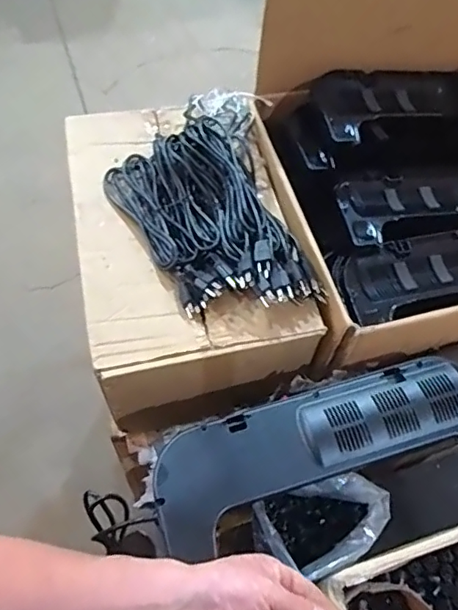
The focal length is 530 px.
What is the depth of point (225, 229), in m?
0.790
